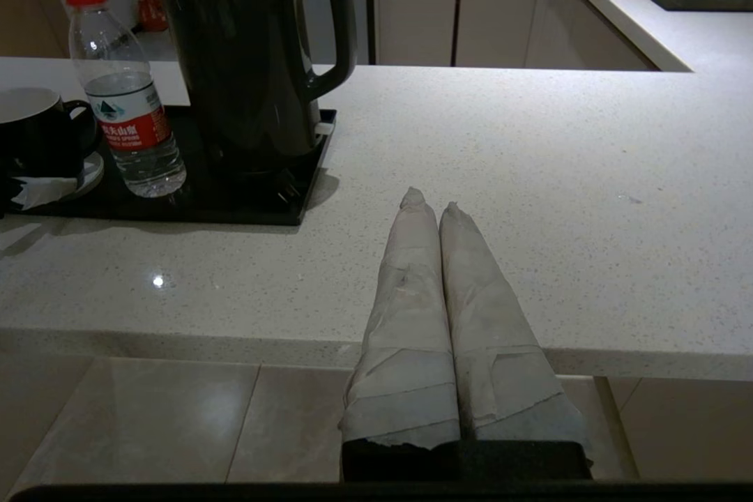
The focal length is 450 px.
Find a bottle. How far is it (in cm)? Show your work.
Pixel: (104, 46)
Edge pixels: (92, 108), (152, 81)
Size in pixels = sqrt((152 - 92)**2 + (108 - 81)**2) = 66 px
True size ~ 5.9 cm
Distance = focal length * true size / size in pixels = 450 * 5.9 / 66 = 40.2 cm
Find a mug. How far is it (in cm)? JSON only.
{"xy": [23, 133], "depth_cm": 41.4}
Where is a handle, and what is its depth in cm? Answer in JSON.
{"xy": [91, 141], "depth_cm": 48.4}
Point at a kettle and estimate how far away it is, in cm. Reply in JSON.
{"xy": [255, 88], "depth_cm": 44.1}
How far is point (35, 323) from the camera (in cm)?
34.7
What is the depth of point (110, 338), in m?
0.35
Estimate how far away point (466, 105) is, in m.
0.64
